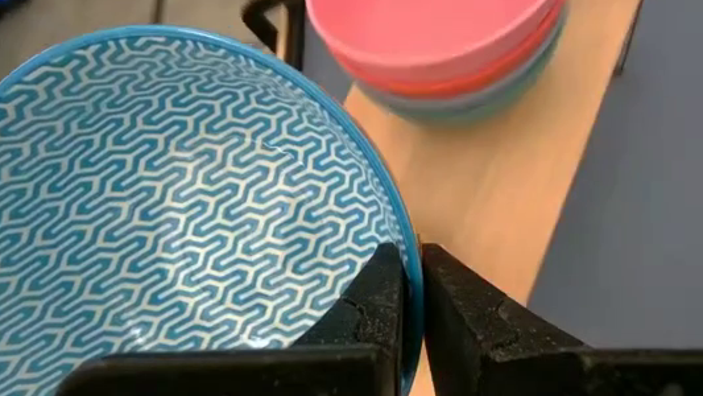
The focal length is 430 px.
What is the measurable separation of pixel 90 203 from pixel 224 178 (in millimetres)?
44

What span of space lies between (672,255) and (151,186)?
45.0 cm

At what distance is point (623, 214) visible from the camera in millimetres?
416

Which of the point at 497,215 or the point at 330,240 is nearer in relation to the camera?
the point at 330,240

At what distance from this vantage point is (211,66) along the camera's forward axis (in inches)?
4.76

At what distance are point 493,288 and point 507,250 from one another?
0.758 ft

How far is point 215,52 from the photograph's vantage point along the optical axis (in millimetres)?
114

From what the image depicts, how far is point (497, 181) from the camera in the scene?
1.014 ft

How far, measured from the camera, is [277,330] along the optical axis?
0.141m

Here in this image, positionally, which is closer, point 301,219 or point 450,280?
point 450,280

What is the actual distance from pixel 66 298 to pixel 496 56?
0.693 feet

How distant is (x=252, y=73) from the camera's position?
0.395ft

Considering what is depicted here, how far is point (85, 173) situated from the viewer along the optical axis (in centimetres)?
13.9

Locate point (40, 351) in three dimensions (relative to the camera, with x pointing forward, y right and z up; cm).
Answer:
(13.9, -9.8, -4.8)

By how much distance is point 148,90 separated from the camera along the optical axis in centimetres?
12.8

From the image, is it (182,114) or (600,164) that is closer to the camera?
(182,114)

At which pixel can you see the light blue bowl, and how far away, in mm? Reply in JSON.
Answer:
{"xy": [162, 213], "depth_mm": 147}

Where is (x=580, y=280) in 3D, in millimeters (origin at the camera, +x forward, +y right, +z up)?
(417, 230, -83)
